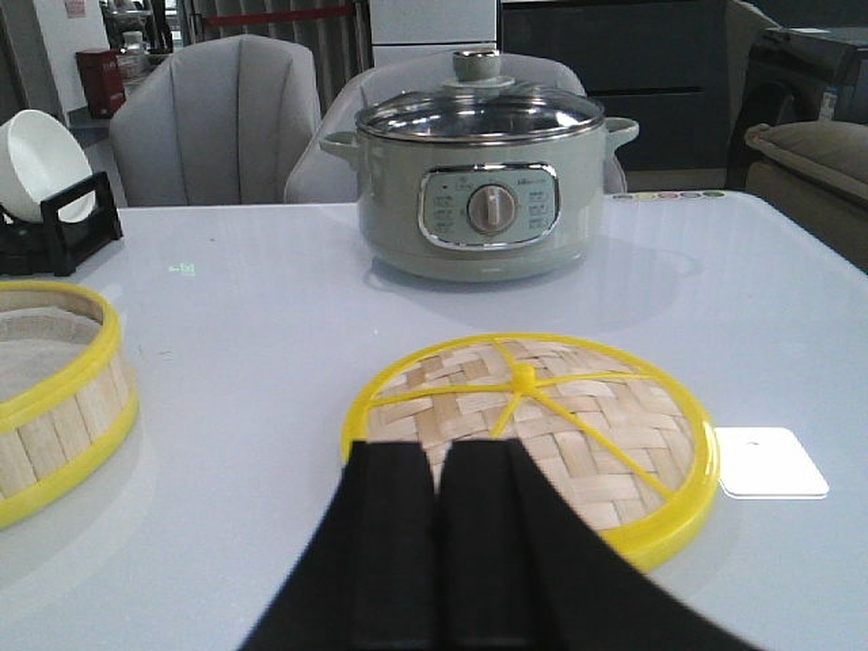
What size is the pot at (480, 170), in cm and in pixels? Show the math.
Real size: about 25.8 cm
Edge pixels: (358, 114), (596, 235)
Size in the image = sqrt((596 - 358)^2 + (235 - 114)^2) = 267 px
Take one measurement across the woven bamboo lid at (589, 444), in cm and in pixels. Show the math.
Real size: about 21.6 cm
Edge pixels: (388, 367), (715, 492)
Size in the image = sqrt((715 - 388)^2 + (492 - 367)^2) = 350 px
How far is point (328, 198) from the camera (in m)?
0.952
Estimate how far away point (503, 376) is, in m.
0.413
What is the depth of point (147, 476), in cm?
40.1
